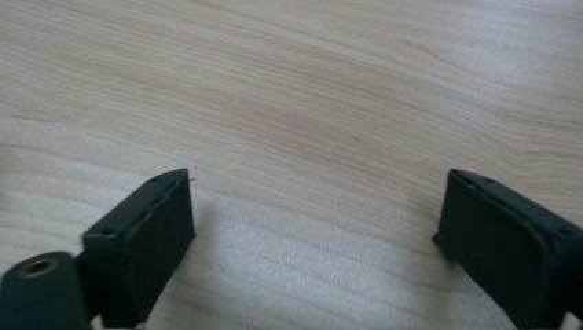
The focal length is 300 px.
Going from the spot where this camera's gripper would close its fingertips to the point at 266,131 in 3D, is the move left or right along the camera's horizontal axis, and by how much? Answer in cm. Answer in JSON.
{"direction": "left", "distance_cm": 1.9}

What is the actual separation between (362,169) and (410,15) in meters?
0.093

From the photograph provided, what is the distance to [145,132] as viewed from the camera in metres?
0.118

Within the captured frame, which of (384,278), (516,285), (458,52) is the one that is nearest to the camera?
(516,285)

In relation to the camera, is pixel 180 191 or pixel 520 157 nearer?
pixel 180 191

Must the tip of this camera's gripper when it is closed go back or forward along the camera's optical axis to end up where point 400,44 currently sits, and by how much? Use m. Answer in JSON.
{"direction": "forward", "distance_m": 0.028}

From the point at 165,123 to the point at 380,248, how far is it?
0.093 metres

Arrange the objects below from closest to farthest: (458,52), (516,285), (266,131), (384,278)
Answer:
(516,285) → (384,278) → (266,131) → (458,52)

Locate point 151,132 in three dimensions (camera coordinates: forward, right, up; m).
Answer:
(0.118, -0.055, 0.013)

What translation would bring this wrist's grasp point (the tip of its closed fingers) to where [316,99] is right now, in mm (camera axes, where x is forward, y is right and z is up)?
(13, 2, 34)

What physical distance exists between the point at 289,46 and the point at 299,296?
0.107 m

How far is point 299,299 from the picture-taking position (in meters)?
0.090

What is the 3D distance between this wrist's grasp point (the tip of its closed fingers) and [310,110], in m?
0.030

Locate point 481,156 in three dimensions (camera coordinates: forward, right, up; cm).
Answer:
(11.3, 7.3, 0.3)

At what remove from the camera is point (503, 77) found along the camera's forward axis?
131 mm

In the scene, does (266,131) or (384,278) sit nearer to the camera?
(384,278)

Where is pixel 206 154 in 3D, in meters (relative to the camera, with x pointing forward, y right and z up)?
(0.113, -0.032, 0.004)

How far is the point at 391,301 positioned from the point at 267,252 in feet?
0.133

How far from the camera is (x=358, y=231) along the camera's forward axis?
0.099m

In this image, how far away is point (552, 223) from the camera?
58 mm

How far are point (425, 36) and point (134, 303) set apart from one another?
0.155m

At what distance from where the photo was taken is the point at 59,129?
0.389 feet

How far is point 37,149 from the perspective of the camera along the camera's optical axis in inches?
4.50

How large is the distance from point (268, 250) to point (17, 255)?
0.267 feet

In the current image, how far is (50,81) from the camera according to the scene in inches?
5.12

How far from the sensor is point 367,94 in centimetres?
12.7

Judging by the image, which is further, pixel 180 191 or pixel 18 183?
pixel 18 183
